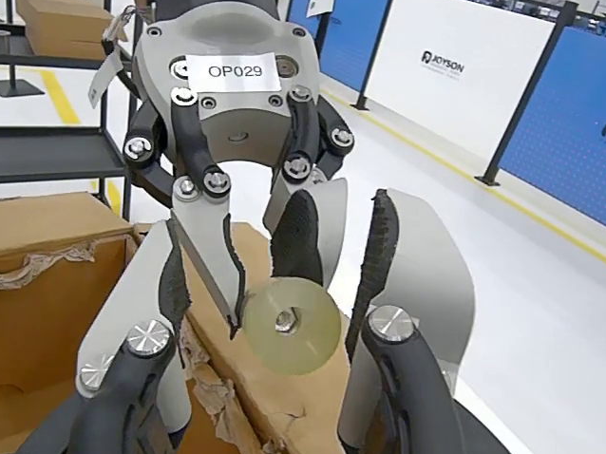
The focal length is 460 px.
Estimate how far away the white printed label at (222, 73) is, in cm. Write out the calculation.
Actual span ≈ 3.5 cm
Edges: (188, 75), (278, 72)
Span in pixels = √((278 - 188)² + (75 - 72)²) = 90 px
Depth = focal length · actual span / span in pixels = 460 · 3.5 / 90 = 17.9 cm
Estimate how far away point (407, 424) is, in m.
0.072
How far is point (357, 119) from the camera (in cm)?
337.0
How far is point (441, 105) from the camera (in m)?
3.217
